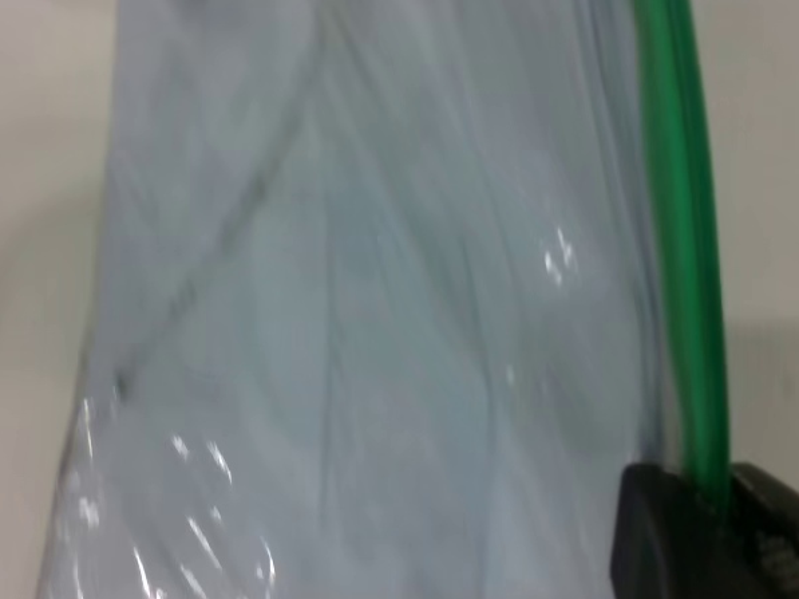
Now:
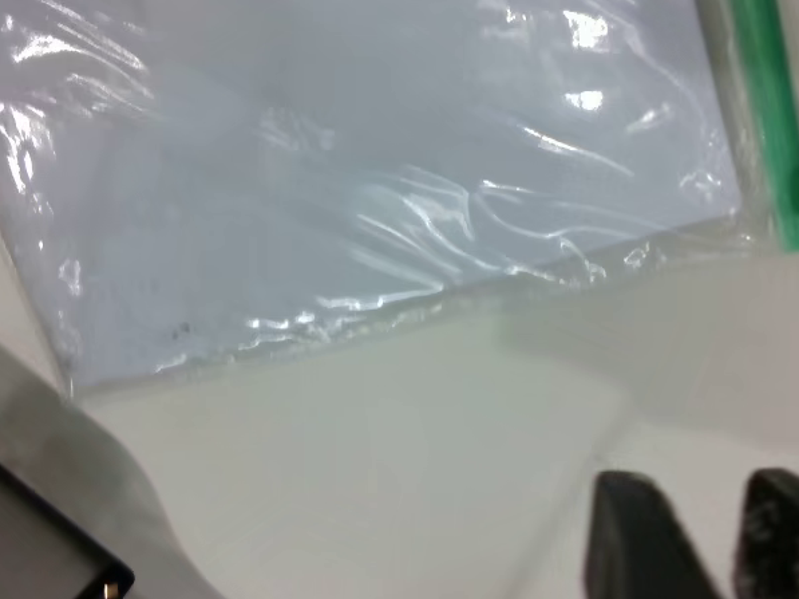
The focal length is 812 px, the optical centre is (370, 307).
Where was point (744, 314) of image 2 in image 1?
out of view
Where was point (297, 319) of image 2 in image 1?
out of view
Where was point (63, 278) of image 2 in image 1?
out of view
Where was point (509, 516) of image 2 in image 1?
out of view
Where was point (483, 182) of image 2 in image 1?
out of view
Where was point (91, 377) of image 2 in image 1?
out of view
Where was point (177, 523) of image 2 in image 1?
out of view
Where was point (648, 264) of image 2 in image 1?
out of view
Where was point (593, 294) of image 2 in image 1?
out of view
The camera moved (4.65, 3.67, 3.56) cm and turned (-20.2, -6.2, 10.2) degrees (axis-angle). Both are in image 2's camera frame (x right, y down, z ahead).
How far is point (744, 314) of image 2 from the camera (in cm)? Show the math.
Match in image 1: out of view, so can't triangulate
Depth ≈ 21.5 cm
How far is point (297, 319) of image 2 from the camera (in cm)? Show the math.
Match in image 1: out of view, so can't triangulate
Depth ≈ 25.1 cm
